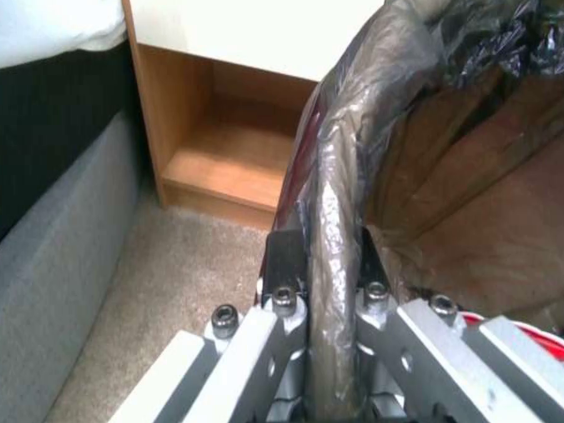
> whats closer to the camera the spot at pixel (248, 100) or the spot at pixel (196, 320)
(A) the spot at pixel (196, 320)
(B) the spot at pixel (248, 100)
(A)
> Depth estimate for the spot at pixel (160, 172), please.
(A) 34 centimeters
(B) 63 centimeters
(B)
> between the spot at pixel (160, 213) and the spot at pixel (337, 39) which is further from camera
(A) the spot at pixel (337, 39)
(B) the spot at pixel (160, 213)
(B)
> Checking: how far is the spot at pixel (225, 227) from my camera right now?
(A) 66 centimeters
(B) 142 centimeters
(A)
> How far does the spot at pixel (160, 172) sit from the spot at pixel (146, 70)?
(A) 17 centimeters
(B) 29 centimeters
(A)
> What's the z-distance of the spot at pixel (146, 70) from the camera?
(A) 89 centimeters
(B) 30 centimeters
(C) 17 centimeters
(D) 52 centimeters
(D)
